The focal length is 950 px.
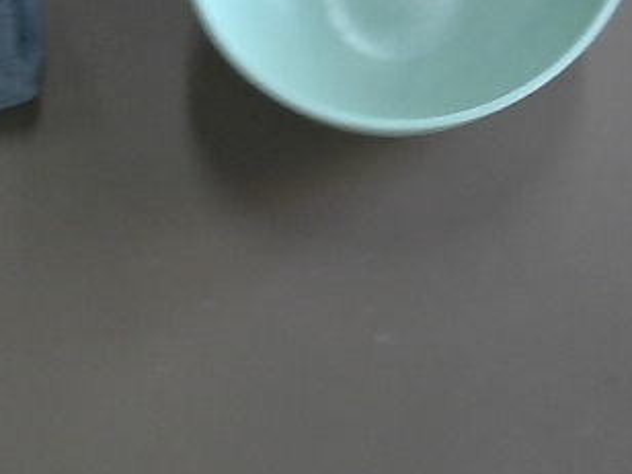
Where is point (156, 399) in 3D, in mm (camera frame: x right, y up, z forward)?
(-54, -55, 319)

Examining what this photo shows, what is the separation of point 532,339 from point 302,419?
80 mm

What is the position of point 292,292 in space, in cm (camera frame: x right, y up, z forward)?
(-0.8, -1.9, 32.2)

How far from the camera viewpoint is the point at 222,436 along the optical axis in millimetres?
316

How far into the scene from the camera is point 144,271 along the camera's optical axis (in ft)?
1.072

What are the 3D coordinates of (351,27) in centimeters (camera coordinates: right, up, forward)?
(1.2, 7.2, 32.7)

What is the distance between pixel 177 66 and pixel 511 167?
0.123 metres

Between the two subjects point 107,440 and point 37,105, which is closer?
point 107,440

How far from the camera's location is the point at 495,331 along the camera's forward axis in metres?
0.315

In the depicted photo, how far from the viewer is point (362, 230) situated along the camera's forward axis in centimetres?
32.3

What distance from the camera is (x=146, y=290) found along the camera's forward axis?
1.069ft

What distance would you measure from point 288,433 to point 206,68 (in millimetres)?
131

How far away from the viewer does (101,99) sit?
13.31 inches

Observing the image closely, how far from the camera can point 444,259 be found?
32.0cm

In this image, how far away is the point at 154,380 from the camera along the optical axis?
32.0cm

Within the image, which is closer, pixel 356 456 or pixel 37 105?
pixel 356 456

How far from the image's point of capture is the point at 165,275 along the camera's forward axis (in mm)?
326

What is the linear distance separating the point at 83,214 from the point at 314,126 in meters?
0.087

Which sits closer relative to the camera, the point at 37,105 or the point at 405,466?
the point at 405,466

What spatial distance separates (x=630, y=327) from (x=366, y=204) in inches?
3.73

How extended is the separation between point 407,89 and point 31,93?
0.434 ft
